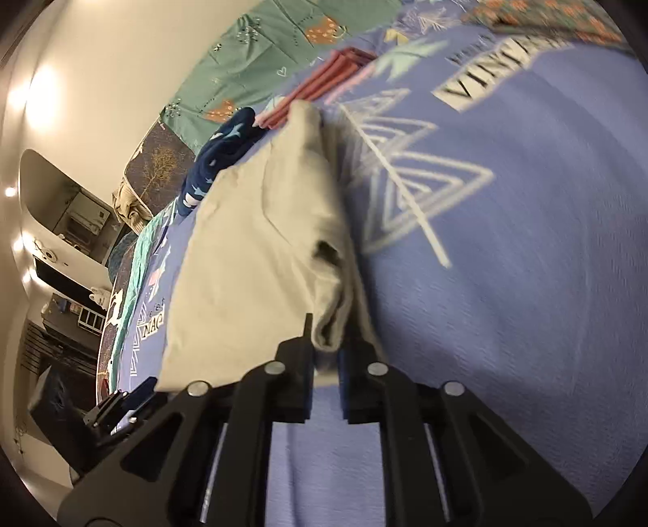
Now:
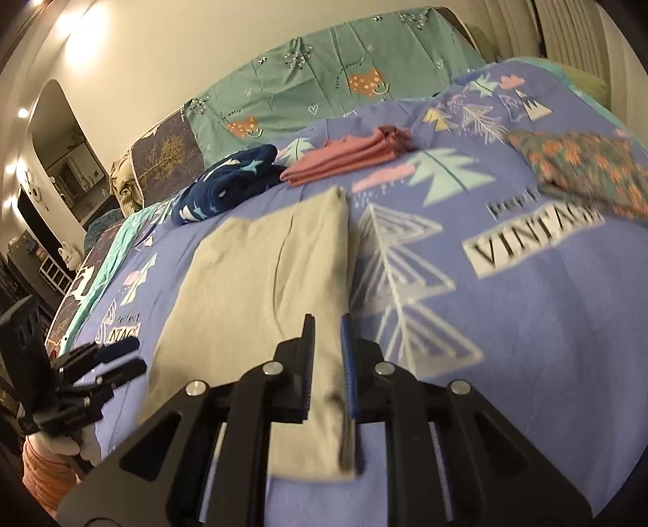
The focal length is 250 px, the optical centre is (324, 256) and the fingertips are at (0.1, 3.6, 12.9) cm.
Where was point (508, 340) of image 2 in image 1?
[515, 152]
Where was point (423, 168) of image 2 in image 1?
[382, 61]
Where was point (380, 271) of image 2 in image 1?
[360, 143]
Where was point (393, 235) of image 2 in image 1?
[365, 113]
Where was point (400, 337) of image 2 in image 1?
[395, 187]
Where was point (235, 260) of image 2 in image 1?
[231, 200]
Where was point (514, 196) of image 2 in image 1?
[471, 44]
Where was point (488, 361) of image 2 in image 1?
[500, 178]
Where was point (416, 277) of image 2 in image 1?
[394, 132]
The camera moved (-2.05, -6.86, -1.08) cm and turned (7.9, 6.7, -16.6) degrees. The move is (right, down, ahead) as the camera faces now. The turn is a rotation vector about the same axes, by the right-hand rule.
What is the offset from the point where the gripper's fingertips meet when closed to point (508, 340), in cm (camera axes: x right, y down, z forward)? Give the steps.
Same point in image 1: (515, 152)
Lens distortion: too large to triangulate
Depth ≈ 12.5 cm
Right of the camera ≈ 12.3 cm
Down from the camera ≈ 5.6 cm
Offset = (right, down, depth) - fingertips = (12.3, 5.6, 12.5) - (0.1, 3.6, 12.9) = (12.2, 2.0, -0.4) cm
Would closing now pinch that exact spot? no
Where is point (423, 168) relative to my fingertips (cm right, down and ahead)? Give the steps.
Same point in image 1: (382, 61)
Lens distortion: too large to triangulate
Depth ≈ 28.5 cm
Right of the camera ≈ 12.6 cm
Down from the camera ≈ -11.3 cm
Offset = (right, down, depth) - fingertips = (12.6, -11.3, 28.5) - (0.1, 3.6, 12.9) = (12.5, -14.9, 15.6) cm
Would closing now pinch that exact spot? no
